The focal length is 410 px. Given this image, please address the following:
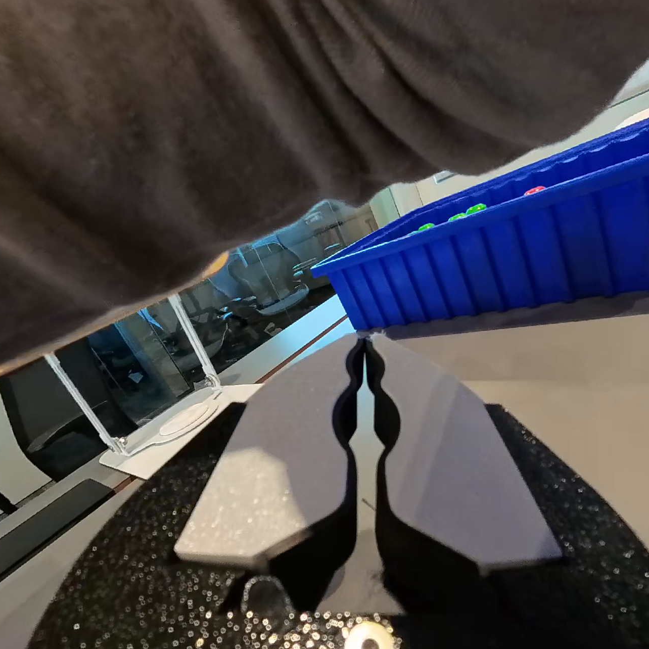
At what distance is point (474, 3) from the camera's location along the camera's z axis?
2.94 inches

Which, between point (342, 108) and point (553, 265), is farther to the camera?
point (553, 265)

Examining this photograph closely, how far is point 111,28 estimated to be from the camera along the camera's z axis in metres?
0.078

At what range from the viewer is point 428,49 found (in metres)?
0.081

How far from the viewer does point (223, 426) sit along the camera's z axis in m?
0.090

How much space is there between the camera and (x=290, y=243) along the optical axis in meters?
4.137

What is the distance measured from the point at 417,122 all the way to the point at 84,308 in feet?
0.281

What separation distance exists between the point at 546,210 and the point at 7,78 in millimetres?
344

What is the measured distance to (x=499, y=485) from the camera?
7.0cm

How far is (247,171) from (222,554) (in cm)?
7.6

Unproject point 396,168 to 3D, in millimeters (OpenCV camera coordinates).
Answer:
(19, -39, 106)

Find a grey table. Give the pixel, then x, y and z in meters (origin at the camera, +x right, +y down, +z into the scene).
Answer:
(642, 433), at (0.156, 0.053, 0.179)

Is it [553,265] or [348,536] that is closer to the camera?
[348,536]

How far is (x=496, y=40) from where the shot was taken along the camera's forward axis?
3.06 inches

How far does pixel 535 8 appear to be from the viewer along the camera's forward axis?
7.3 cm

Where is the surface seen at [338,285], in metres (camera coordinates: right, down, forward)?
(0.022, -0.049, 0.542)

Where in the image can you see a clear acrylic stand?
[186, 421]

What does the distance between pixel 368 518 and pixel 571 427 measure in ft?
0.400
